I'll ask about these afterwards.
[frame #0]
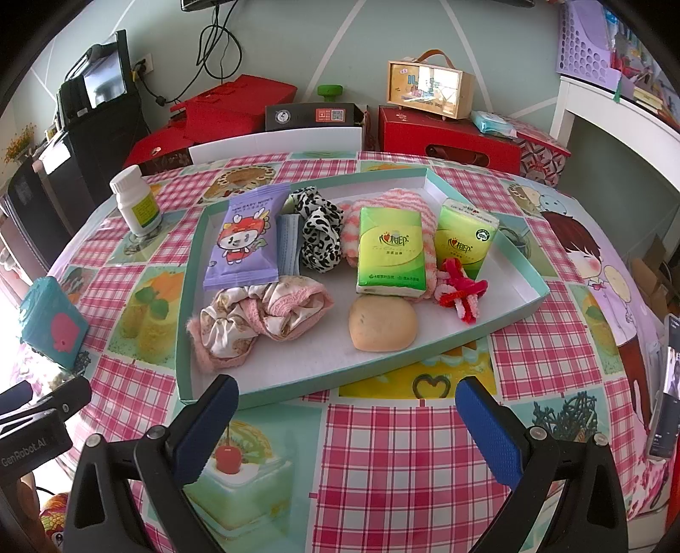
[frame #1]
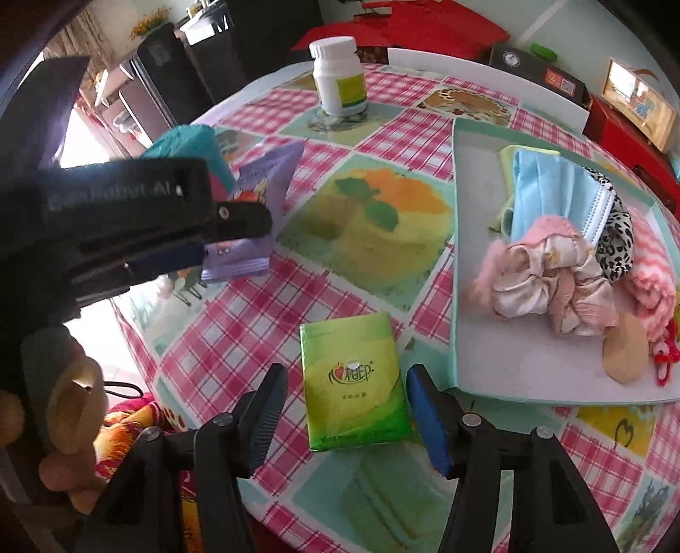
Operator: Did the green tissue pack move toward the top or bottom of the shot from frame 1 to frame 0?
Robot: top
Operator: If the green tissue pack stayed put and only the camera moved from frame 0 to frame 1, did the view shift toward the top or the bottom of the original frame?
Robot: the top
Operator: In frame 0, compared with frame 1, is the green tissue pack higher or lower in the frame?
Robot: higher
